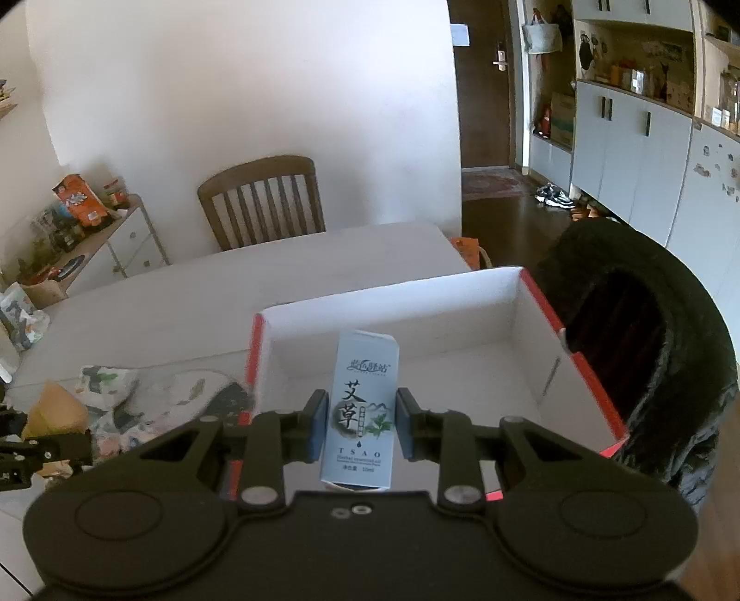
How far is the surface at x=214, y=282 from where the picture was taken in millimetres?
592 millimeters
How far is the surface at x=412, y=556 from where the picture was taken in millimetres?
43 millimeters
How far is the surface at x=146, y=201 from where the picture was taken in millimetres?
1141 millimeters
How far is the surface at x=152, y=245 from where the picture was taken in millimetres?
1214 millimeters
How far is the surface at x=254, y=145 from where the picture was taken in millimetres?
1089 millimeters
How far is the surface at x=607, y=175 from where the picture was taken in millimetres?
1660 millimeters
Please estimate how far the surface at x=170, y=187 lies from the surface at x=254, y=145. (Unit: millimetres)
381 millimeters
